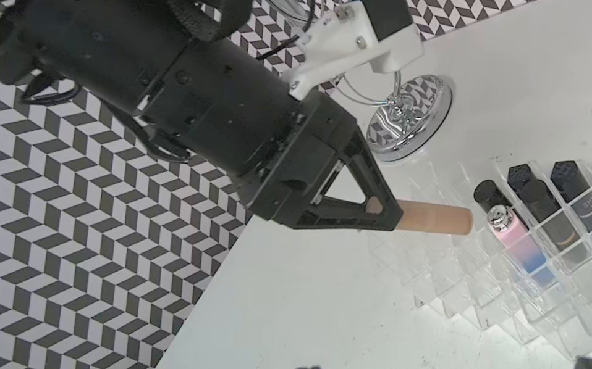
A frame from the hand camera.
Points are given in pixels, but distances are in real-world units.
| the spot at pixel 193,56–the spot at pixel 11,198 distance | 566 millimeters |
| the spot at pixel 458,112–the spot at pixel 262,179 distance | 339 millimeters |
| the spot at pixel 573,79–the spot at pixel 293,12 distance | 451 millimeters |
